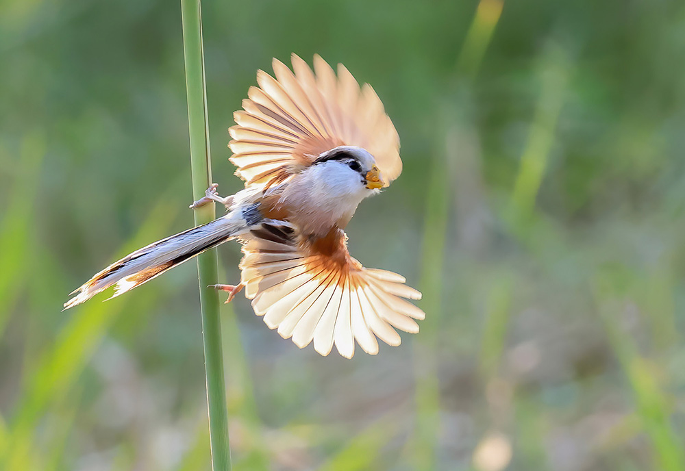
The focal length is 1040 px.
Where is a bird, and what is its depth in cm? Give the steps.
Location: (297, 212)
Edges: (278, 333), (325, 61)
Size in pixels = sqrt((325 - 278)^2 + (333 - 61)^2) = 276 px
Real size: about 12.0 cm
Depth = focal length * real size / size in pixels = 1040 * 12.0 / 276 = 45.2 cm
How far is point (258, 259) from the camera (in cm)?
43.8
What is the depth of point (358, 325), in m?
0.46
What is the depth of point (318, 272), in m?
0.46
